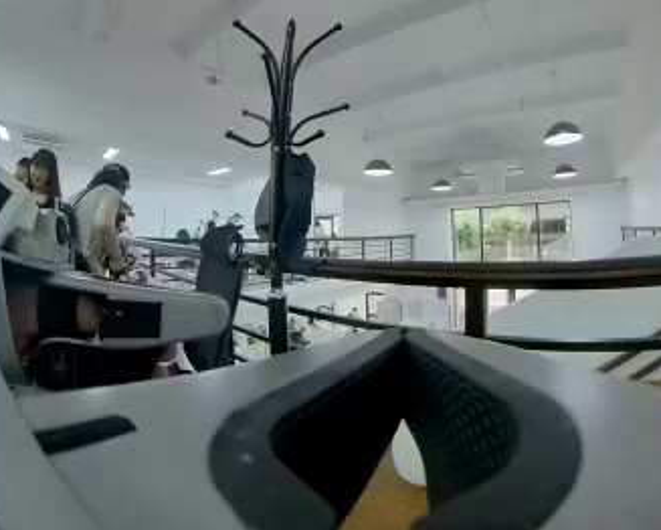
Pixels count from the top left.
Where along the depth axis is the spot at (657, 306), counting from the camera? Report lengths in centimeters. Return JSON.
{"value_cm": 133.2}
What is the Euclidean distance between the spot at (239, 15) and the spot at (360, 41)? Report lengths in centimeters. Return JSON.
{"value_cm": 156.1}
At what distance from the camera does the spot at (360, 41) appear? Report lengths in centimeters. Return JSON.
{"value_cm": 322.9}
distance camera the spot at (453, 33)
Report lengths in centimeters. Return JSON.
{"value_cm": 282.2}
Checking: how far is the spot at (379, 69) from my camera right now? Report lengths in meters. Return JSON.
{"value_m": 3.831}
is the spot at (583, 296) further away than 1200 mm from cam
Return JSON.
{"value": true}
